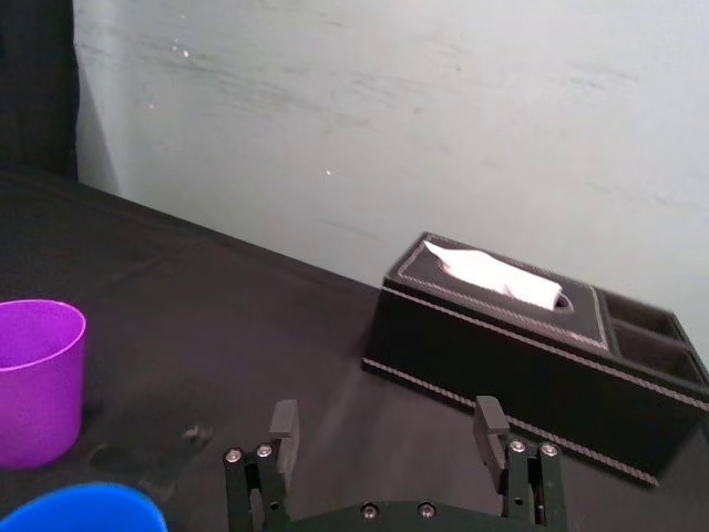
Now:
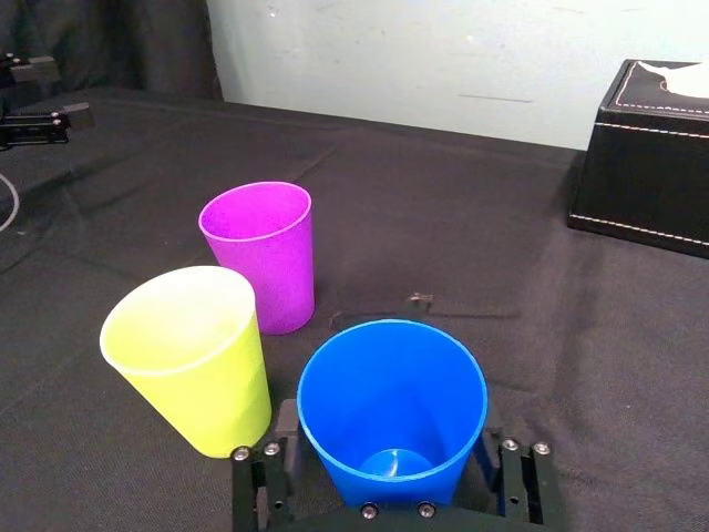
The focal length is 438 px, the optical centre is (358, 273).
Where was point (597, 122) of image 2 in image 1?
[384, 286]
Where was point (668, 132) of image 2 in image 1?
[433, 306]
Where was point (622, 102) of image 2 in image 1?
[404, 273]
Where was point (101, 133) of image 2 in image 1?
out of view
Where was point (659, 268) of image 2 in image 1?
[426, 420]
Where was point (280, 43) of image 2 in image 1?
[155, 133]
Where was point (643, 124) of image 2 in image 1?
[415, 295]
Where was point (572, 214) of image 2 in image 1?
[364, 358]
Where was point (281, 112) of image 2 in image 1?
[129, 205]
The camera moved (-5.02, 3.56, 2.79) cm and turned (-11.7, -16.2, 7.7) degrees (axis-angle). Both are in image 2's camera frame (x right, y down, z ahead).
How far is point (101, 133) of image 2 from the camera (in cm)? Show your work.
In image 1: out of view, so can't triangulate
Estimated depth ≈ 59.6 cm
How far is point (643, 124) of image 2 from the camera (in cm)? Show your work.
In image 1: (415, 295)
Lens distortion: small
Corrected for the turn = (415, 295) rotated by (11.7, 16.2, -7.7) degrees = (548, 185)
Shift in x = 548 − 643 = -95 px
Pixels from centre = 548 − 358 = 190 px
Depth = (focal length × move right − pixels from centre × move ahead) ÷ shift = (438 × (-5.02) − 190 × 2.79) ÷ (-95) = (-2198.76 − 530.1) ÷ (-95) = -2728.86 ÷ (-95) = 28.7 cm
